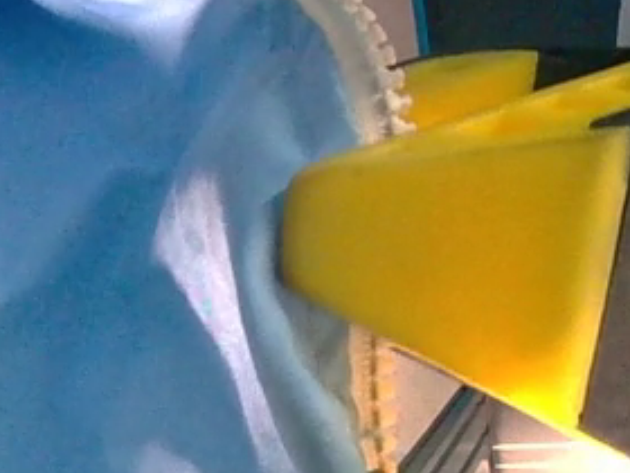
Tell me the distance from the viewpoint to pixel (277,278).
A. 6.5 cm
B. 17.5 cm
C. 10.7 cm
C
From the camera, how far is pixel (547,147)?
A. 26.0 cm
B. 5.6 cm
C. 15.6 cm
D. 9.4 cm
D
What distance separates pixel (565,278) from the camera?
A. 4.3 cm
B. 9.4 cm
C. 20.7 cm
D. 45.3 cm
B
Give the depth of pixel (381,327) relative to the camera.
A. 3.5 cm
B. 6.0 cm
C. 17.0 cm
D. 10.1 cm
D
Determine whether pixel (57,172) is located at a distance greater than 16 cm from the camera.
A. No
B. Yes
B
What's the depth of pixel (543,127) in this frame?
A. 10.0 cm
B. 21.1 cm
A
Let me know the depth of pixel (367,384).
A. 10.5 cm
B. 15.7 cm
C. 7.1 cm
A
